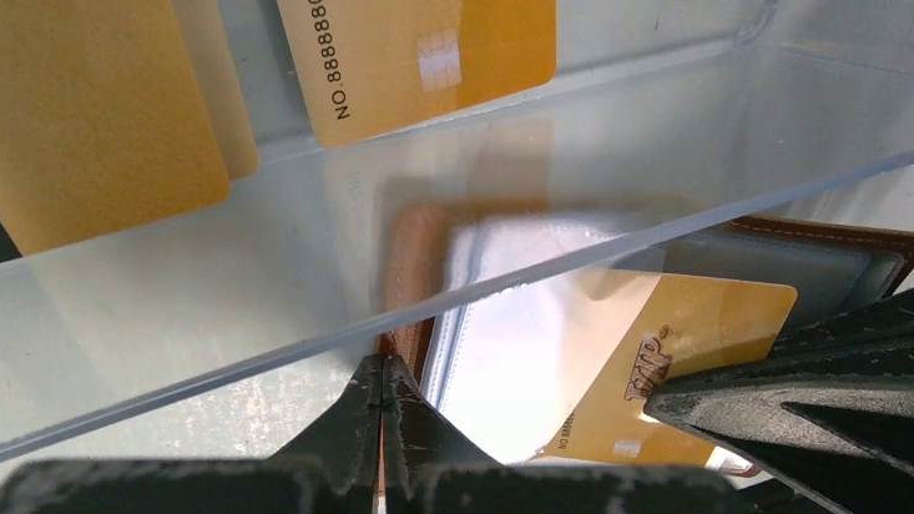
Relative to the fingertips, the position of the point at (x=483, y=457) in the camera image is lower.
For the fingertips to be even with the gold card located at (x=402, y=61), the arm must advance 2cm.
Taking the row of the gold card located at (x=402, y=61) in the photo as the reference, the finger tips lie below it.
